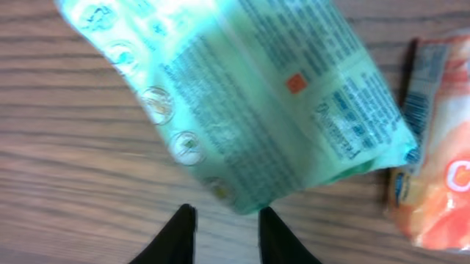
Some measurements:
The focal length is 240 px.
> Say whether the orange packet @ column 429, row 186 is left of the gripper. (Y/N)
N.
